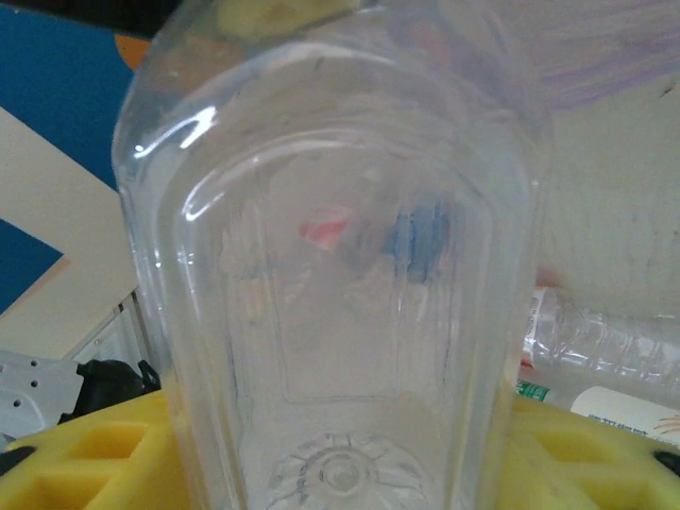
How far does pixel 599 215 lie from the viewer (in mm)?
221

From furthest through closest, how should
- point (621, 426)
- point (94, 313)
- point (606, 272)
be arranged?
1. point (94, 313)
2. point (606, 272)
3. point (621, 426)

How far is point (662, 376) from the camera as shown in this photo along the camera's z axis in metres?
0.25

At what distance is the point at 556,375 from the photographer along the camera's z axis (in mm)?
290

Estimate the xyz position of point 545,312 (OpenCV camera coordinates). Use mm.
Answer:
(150, 42, 300)

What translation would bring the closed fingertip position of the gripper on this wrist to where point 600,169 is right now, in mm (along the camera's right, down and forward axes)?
(116, -72, 91)

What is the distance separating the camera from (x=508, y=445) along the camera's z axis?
0.221ft

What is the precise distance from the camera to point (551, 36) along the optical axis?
0.456 ft

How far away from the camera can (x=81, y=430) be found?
6.9 centimetres

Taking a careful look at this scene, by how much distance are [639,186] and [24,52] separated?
2.036 feet

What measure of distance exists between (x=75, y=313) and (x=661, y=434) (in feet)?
2.49

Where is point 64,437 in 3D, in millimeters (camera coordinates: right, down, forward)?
(-44, 30, 67)

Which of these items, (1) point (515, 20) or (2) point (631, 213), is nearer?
(1) point (515, 20)

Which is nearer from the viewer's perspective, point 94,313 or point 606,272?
point 606,272

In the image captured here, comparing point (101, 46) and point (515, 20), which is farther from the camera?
point (101, 46)

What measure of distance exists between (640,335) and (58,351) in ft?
2.61

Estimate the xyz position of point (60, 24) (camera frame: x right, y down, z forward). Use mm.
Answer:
(-329, -272, 489)

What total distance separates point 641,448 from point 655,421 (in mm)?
224

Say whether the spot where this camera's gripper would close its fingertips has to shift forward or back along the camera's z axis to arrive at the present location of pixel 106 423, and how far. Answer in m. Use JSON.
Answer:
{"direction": "back", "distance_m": 0.022}

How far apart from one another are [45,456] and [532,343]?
0.30 metres

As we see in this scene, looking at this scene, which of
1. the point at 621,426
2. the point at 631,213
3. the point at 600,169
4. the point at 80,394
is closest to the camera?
the point at 600,169

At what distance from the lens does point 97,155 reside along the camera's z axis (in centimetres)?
57.9

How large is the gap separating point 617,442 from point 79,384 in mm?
424

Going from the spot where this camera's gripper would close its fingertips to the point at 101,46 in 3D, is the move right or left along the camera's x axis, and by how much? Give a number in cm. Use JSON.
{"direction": "left", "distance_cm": 29.9}

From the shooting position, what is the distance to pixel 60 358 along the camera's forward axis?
0.70 meters

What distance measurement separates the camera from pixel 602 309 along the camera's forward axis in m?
0.28

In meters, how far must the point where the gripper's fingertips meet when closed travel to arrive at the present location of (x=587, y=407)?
0.23
